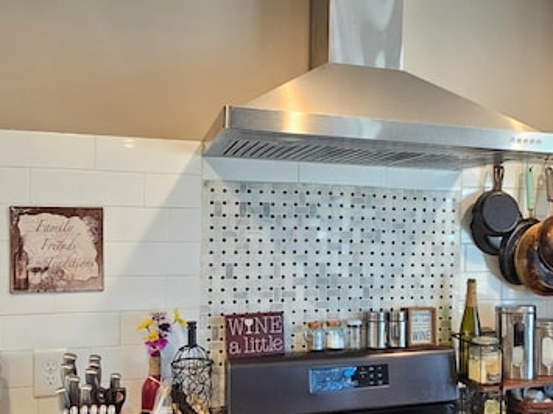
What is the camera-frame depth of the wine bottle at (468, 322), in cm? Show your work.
Opposite edges: (475, 279), (460, 377)
Physical size across the view ≈ 34.1 cm
Apparent size = √((475 − 460)² + (377 − 279)²) = 99 px
Focal length ≈ 550 px
Distance = focal length × physical size ÷ apparent size = 550 × 34.1 ÷ 99 = 189.4 cm
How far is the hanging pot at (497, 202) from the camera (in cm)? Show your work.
Opposite edges: (495, 164), (495, 238)
Physical size across the view ≈ 25.7 cm
Apparent size = 238 − 164 = 74 px
Distance = focal length × physical size ÷ apparent size = 550 × 25.7 ÷ 74 = 191.0 cm
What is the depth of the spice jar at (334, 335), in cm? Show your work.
Opposite edges: (334, 320), (334, 350)
Physical size across the view ≈ 9.5 cm
Apparent size = 350 − 320 = 30 px
Distance = focal length × physical size ÷ apparent size = 550 × 9.5 ÷ 30 = 174.2 cm
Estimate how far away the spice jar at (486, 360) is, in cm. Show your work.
Opposite edges: (484, 335), (484, 385)
Physical size across the view ≈ 16.4 cm
Apparent size = 385 − 335 = 50 px
Distance = focal length × physical size ÷ apparent size = 550 × 16.4 ÷ 50 = 180.4 cm
